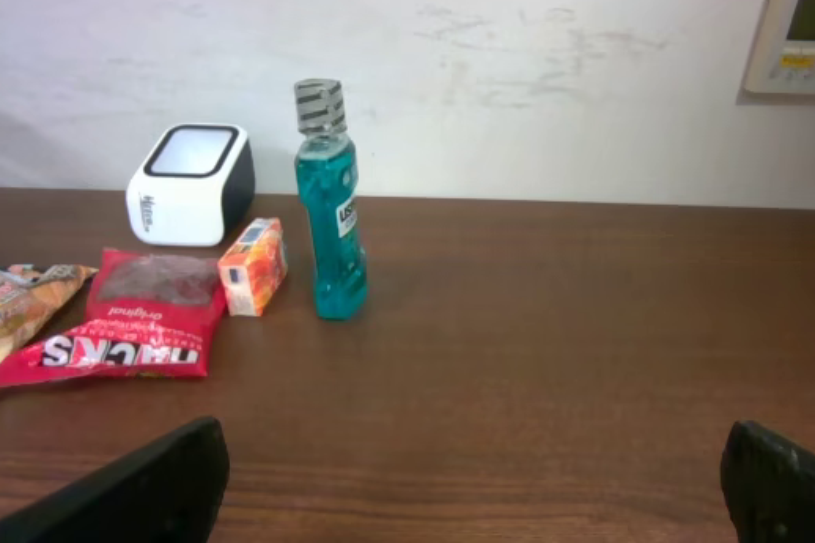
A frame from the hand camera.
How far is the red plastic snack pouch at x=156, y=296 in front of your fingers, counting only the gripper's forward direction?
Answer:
0.25 m
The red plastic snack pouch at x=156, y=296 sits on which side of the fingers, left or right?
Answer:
left
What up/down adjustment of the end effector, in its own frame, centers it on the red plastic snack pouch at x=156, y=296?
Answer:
down 0.11 m
